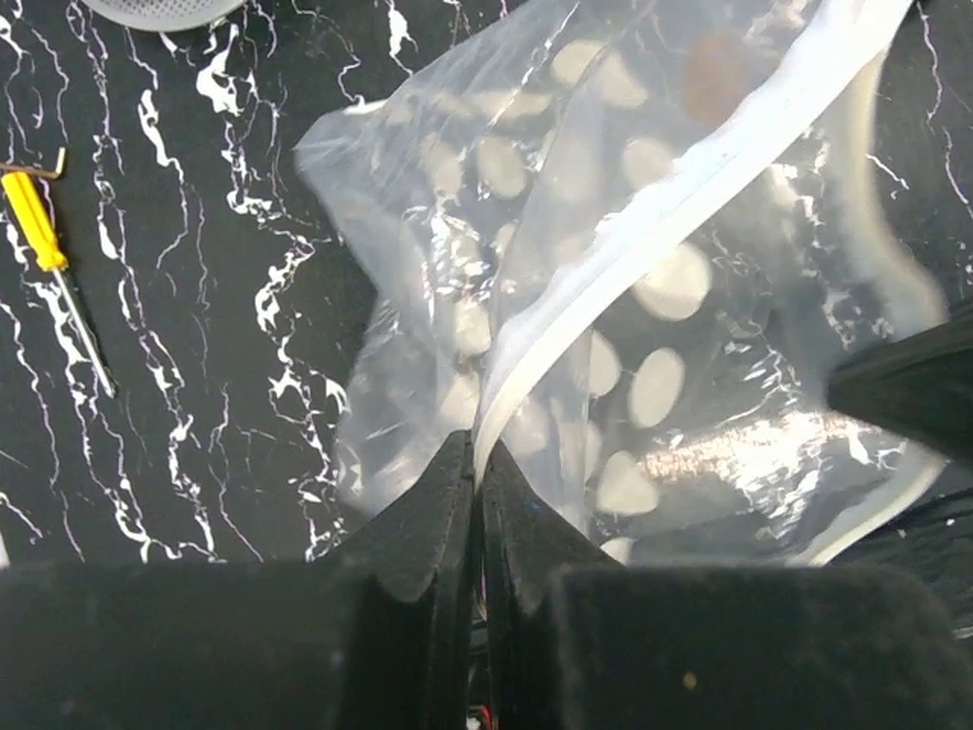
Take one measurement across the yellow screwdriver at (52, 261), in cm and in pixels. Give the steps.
Actual span ≈ 16.3 cm
Opposite edges: (11, 172), (114, 394)
Apparent span = √((114 − 11)² + (394 − 172)²) = 245 px
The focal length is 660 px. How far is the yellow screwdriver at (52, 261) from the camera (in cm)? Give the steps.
Distance = focal length × actual span / apparent span = 660 × 16.3 / 245 = 43.9 cm
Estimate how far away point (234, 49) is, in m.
0.426
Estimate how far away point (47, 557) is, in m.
0.467
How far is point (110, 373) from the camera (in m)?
0.451
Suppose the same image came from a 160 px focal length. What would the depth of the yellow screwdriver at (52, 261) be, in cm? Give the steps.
Distance = focal length × actual span / apparent span = 160 × 16.3 / 245 = 10.6 cm
